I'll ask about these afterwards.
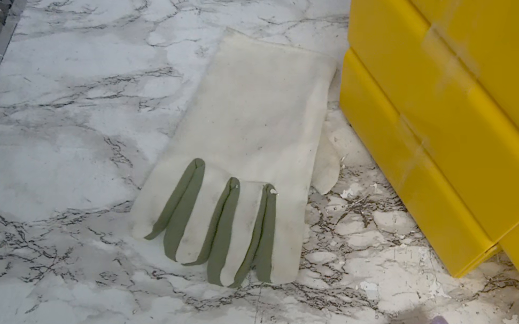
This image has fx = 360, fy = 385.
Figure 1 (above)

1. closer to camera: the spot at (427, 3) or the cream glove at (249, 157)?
That's the spot at (427, 3).
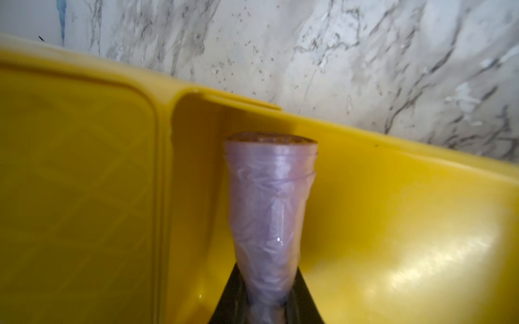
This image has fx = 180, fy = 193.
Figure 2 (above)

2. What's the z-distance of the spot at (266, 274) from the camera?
Roughly 65 mm.
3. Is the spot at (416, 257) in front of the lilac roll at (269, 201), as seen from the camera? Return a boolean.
false
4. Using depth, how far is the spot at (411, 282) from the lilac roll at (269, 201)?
87 mm or so.
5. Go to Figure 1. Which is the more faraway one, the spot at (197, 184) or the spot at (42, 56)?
The spot at (42, 56) is further away.
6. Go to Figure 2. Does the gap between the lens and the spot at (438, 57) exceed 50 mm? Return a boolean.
true
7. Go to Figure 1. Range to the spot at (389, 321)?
Looks like 266 mm.
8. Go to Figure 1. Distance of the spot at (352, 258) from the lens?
The camera is 298 mm from the spot at (352, 258).
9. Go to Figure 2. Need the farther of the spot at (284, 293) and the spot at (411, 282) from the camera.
It's the spot at (411, 282).
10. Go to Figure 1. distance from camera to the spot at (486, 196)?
About 201 mm from the camera.
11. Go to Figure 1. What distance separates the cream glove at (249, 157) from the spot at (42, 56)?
247 mm
